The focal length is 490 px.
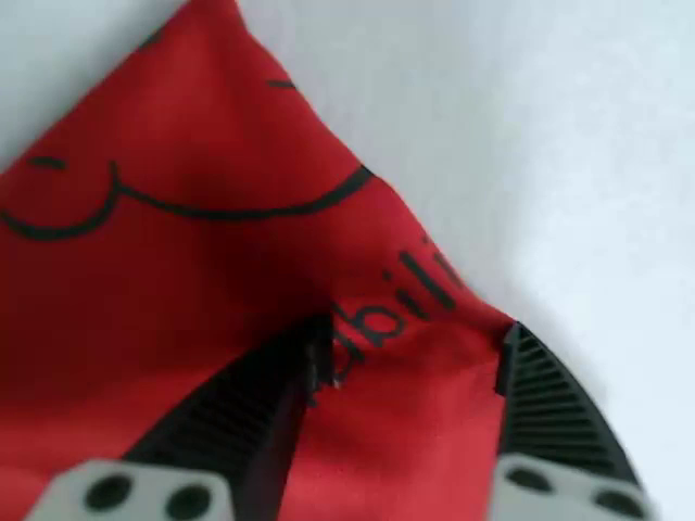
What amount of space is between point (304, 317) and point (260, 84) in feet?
0.191

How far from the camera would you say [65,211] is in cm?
11.2

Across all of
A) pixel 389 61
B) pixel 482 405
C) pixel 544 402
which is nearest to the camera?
pixel 544 402

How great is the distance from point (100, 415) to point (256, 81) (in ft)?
0.307

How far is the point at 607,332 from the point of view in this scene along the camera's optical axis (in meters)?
0.142

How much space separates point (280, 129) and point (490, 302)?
7.1cm

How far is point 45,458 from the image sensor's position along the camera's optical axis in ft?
0.422

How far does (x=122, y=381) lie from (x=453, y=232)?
0.094 metres

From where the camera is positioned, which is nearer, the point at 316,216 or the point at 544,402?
the point at 544,402

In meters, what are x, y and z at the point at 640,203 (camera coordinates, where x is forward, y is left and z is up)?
(0.134, -0.077, 0.016)

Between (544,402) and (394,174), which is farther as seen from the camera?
(394,174)

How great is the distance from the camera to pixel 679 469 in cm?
16.0

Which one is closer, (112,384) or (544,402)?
(544,402)

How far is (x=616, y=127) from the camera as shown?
0.421ft

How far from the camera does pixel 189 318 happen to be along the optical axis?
0.125 m

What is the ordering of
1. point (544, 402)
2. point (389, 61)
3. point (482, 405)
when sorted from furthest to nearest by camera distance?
1. point (482, 405)
2. point (389, 61)
3. point (544, 402)

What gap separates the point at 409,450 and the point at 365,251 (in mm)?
61

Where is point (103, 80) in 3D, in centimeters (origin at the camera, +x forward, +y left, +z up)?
(10.6, 5.5, 3.9)

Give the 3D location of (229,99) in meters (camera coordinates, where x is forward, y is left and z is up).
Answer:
(0.109, 0.029, 0.036)

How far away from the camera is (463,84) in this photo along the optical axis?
0.120m

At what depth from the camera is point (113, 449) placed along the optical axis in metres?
0.131

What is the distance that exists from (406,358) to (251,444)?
5.8 centimetres

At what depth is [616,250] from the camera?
0.136m
